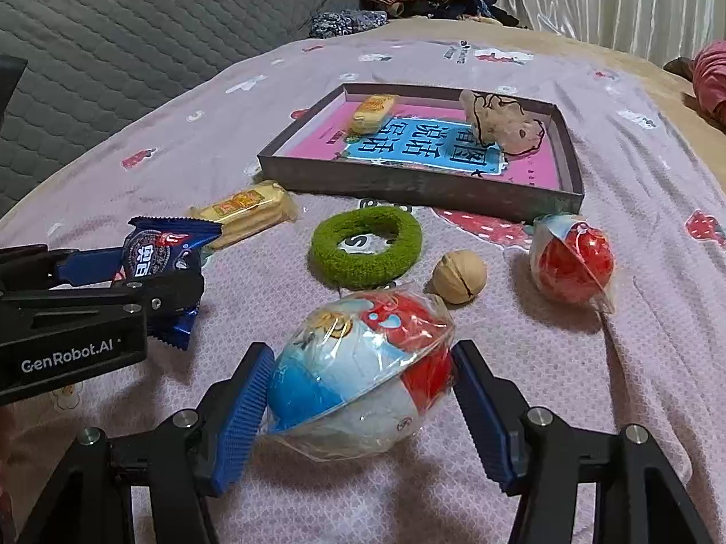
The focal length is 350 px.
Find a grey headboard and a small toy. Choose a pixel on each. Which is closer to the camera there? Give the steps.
Grey headboard: at (126, 13), depth ~ 50.7 cm
Small toy: at (460, 273), depth ~ 19.3 cm
Comparison: 19.3 < 50.7
Closer: small toy
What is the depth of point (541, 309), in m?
0.191
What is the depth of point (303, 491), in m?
0.125
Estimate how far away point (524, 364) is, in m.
0.166
